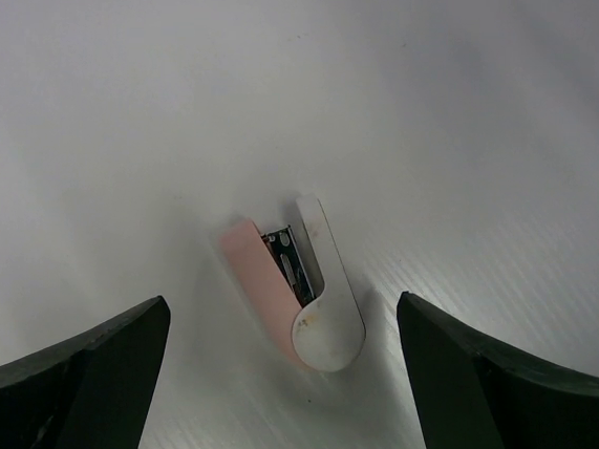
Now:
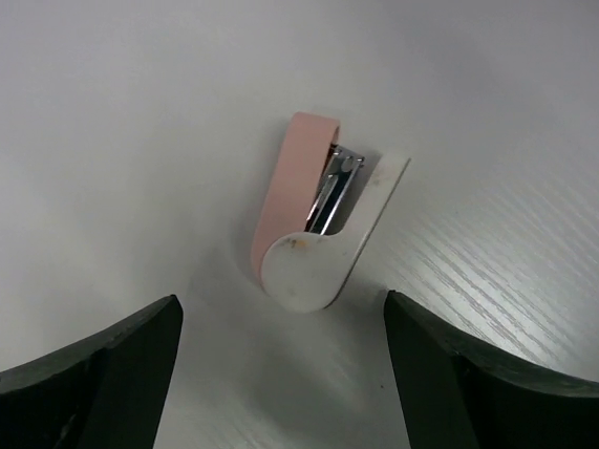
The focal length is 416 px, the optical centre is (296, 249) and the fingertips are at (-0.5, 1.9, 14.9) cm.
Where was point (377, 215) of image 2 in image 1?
[336, 252]
